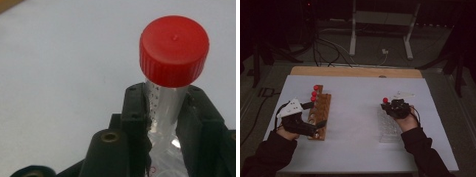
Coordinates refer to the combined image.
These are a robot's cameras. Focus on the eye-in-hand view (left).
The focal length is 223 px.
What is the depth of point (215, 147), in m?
0.075
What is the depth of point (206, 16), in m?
0.268
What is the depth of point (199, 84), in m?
0.215
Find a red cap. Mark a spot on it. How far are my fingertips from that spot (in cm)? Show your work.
Where the fingertips would meet: pixel (158, 103), depth ≈ 11.2 cm
Red cap: pixel (174, 49), depth ≈ 5.2 cm
Forward = object depth - fingertip depth = 5.2 - 11.2 = -6.0 cm
Right of the fingertips ≈ -0.1 cm
Down from the fingertips ≈ -1.6 cm
Distance = √(forward² + right² + down²) = √((-6.0)² + (-0.1)² + (-1.6)²) = 6.2 cm
